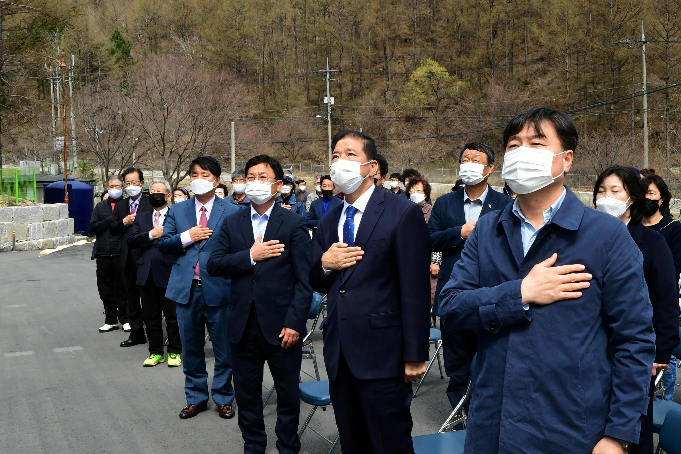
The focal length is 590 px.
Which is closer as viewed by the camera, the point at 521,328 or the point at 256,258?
the point at 521,328

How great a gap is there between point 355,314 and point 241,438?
7.41 ft

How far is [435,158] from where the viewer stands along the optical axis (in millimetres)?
56594

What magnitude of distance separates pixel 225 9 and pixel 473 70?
33.1 metres

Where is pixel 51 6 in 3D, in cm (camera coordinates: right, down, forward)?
(-1259, -961, 2567)

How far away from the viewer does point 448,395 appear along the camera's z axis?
14.4ft

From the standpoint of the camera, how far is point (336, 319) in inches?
125

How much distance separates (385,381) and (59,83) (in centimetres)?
3955

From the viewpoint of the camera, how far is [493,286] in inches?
87.7

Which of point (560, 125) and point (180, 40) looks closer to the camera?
point (560, 125)

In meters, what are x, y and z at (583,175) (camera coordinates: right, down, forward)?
(15.37, -3.24, 37.28)

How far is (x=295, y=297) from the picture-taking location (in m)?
4.15

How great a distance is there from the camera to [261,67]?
252ft

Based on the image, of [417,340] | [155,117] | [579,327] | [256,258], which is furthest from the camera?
[155,117]

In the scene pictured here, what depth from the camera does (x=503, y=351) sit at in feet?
6.94

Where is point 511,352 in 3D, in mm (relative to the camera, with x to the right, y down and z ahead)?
(603, 443, 2078)

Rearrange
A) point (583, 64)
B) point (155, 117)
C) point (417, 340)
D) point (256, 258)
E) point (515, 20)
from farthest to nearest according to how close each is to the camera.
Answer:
point (515, 20), point (583, 64), point (155, 117), point (256, 258), point (417, 340)

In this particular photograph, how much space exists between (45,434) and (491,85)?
198 ft

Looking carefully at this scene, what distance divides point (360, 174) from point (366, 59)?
252 ft

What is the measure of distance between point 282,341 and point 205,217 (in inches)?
75.7

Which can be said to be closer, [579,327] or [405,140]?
[579,327]

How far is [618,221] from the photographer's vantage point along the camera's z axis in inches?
81.6

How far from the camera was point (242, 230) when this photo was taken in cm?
447
